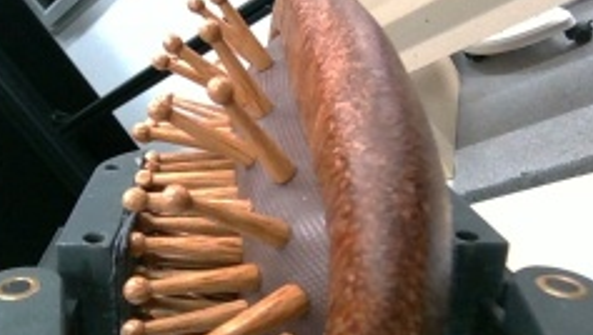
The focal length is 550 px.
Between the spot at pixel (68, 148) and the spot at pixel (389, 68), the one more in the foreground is the spot at pixel (389, 68).
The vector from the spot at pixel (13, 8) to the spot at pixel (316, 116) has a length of 1.42m.
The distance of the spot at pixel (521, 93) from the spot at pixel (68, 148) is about 1.25m.
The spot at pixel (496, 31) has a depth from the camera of 1.27m.
